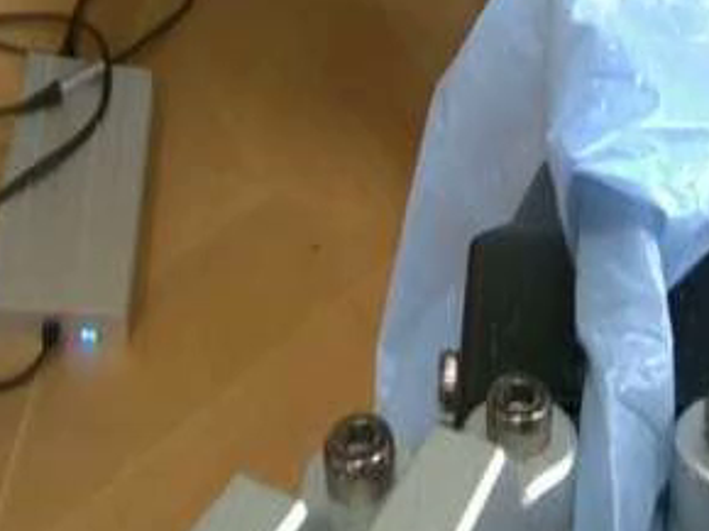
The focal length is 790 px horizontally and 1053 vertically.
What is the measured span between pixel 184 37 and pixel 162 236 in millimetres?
226

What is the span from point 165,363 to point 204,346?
0.138ft

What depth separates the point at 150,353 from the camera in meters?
0.92

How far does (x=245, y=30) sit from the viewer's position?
3.643 feet

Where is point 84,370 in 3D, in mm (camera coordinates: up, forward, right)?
(-81, 906, -274)

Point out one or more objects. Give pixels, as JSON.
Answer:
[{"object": "puffy light-blue bag", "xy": [646, 81]}]

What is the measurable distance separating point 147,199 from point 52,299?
14.7cm

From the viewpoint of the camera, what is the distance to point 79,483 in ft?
2.84

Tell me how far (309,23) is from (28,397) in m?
0.51

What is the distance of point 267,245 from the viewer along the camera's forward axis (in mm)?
995

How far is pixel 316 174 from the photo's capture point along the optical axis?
3.418 feet

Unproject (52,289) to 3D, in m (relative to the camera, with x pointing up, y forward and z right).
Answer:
(-0.017, 0.895, -0.302)

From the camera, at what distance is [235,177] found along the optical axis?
102.3cm

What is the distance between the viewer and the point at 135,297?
37.20 inches

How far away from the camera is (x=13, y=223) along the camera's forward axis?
3.007 ft
